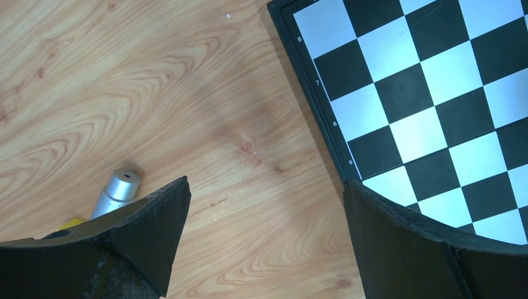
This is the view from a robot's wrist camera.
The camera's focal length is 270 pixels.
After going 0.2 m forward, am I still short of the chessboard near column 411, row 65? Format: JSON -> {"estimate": false}
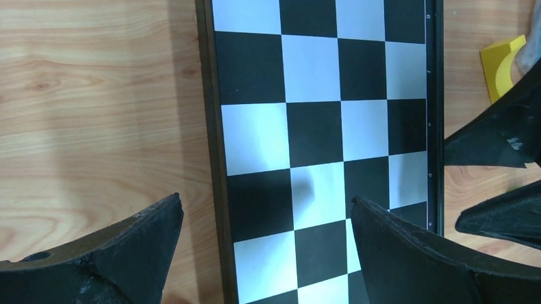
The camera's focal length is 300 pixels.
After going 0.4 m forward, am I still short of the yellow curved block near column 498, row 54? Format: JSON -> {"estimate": false}
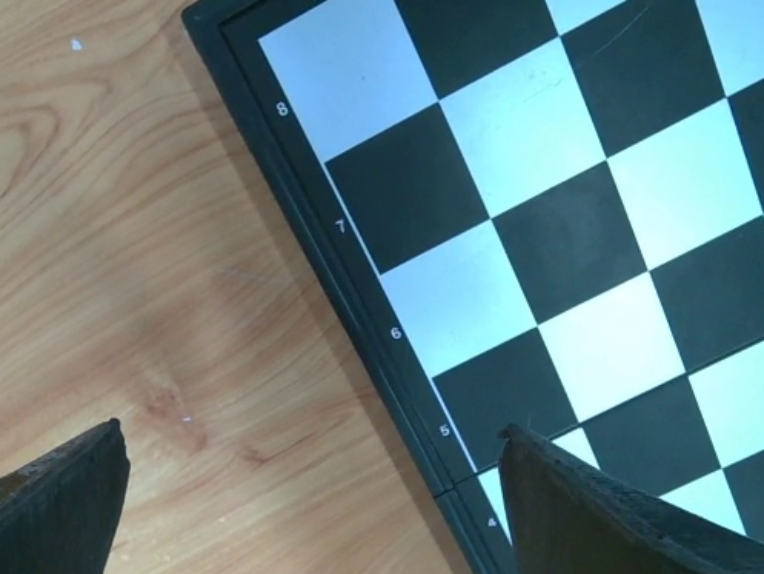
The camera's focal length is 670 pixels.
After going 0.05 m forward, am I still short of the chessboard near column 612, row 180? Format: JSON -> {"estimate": true}
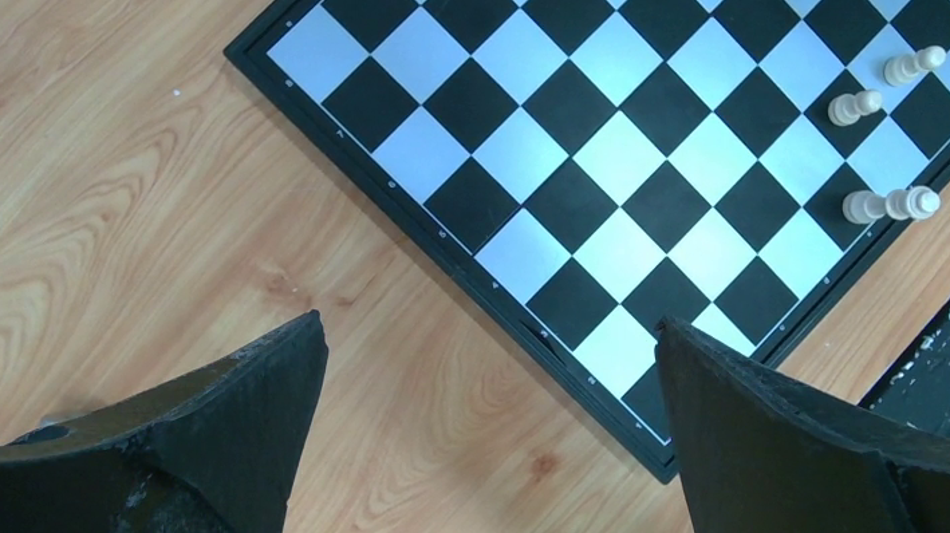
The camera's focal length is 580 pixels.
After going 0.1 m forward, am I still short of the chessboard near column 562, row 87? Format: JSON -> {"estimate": true}
